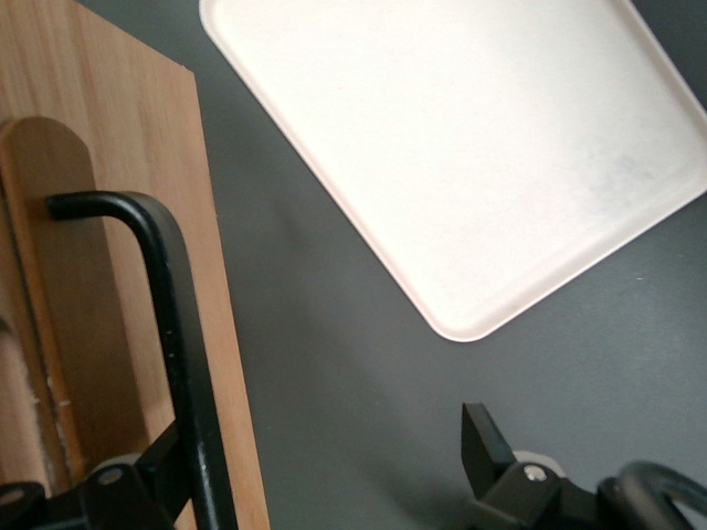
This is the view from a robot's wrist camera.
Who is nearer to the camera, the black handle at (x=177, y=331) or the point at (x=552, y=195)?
The black handle at (x=177, y=331)
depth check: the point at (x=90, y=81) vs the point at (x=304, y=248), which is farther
The point at (x=304, y=248)
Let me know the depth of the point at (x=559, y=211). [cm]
36.0 cm
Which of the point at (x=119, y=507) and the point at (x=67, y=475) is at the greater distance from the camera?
The point at (x=67, y=475)
